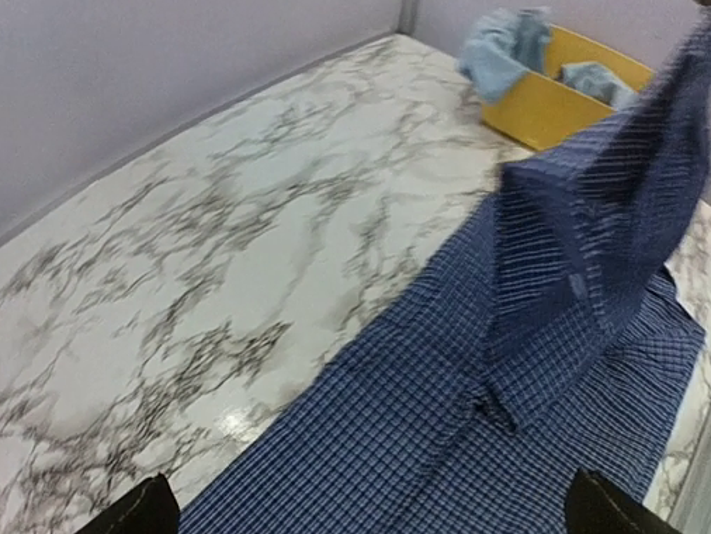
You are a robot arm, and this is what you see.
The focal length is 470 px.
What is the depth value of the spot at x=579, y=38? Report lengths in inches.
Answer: Around 24.4 in.
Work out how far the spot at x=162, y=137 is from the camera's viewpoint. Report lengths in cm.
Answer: Around 58.2 cm.
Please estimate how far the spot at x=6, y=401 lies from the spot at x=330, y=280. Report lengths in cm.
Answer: Around 33.9 cm.
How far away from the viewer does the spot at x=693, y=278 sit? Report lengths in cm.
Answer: Around 48.5 cm.
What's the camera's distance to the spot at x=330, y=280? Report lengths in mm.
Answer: Around 456 mm.
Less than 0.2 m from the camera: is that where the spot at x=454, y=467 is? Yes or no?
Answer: No.
